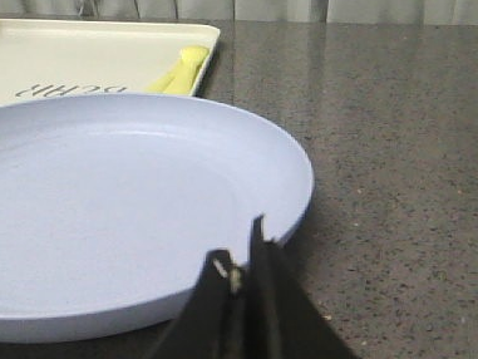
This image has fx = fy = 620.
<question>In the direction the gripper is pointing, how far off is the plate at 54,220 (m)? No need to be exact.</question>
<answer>0.18</answer>
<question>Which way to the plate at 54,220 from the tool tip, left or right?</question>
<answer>left</answer>
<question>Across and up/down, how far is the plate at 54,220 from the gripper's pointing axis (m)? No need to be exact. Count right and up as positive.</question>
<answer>-0.10, -0.09</answer>
